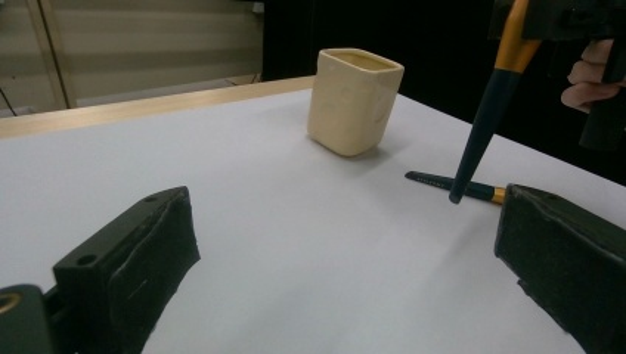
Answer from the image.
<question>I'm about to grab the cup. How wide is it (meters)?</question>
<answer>0.096 metres, roughly.</answer>
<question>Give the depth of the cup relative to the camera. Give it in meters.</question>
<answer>Estimated at 0.333 metres.</answer>
